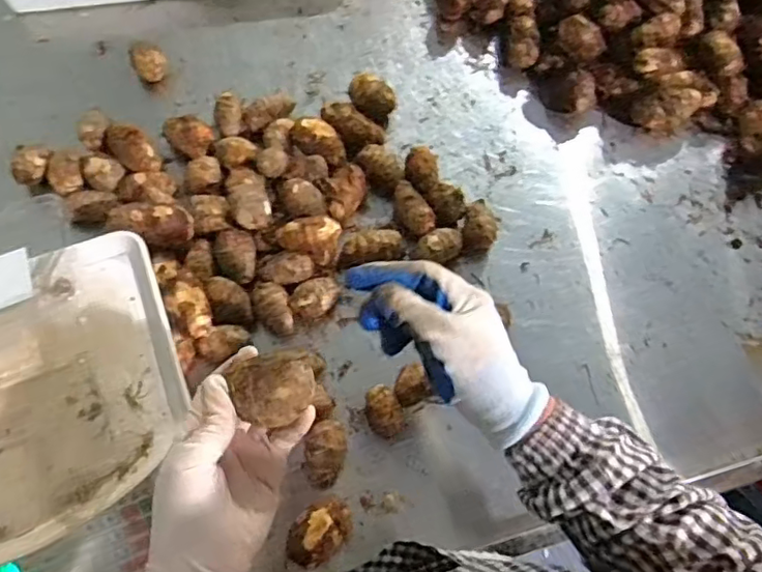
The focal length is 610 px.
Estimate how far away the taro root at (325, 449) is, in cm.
57.8
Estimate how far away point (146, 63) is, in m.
0.73
